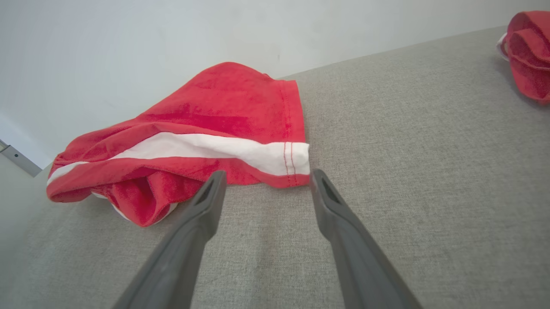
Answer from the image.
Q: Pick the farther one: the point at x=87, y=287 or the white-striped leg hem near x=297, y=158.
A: The point at x=87, y=287, it's more distant.
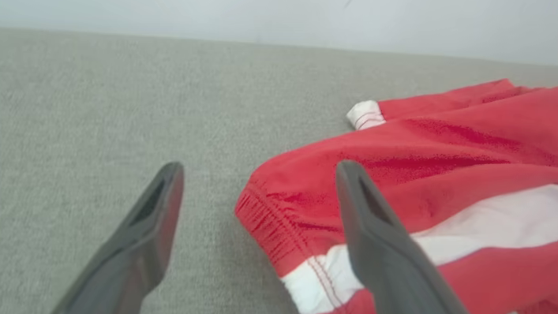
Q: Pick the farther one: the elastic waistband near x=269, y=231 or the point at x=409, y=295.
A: The elastic waistband near x=269, y=231, it's more distant.
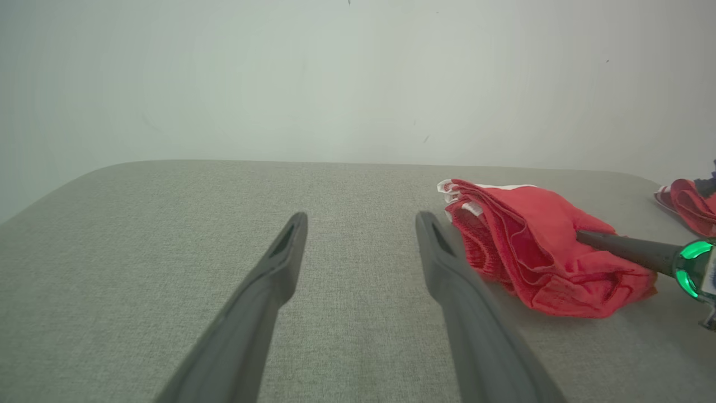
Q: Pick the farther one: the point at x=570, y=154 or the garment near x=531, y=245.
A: The point at x=570, y=154, it's more distant.
